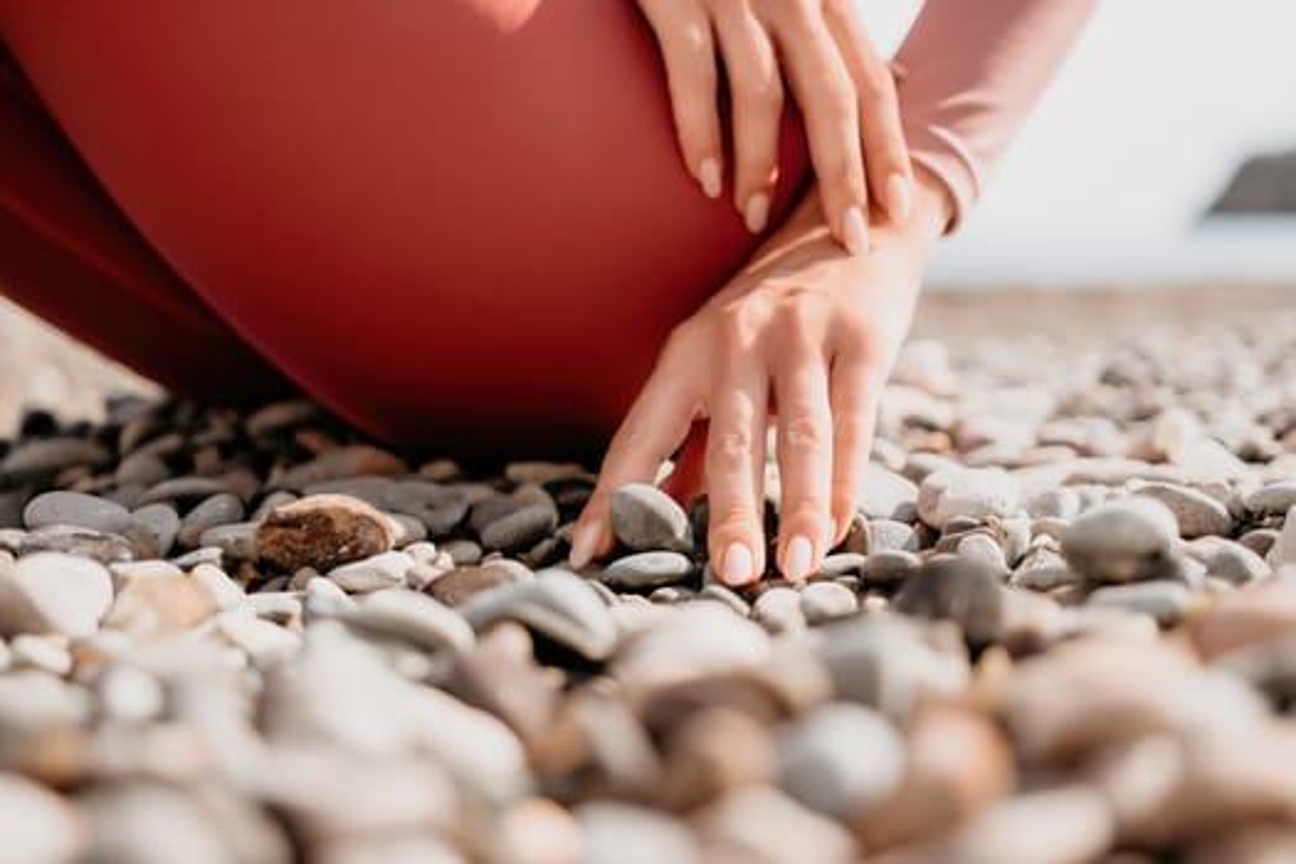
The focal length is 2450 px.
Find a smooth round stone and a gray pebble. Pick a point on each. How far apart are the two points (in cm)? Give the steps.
Smooth round stone: at (549, 613), depth ≈ 72.0 cm
Gray pebble: at (1121, 541), depth ≈ 77.3 cm
Gap in the image plane ≈ 17.9 cm
Depth gap = 77.3 - 72.0 = 5.3 cm
Straight-line distance = √(gap in the image plane² + depth gap²) = √(17.9² + 5.3²) = 18.7 cm
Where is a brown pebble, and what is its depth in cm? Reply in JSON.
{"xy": [322, 534], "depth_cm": 88.9}
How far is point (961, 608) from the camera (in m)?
0.714
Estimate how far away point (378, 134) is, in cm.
95.8
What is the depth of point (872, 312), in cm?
93.8
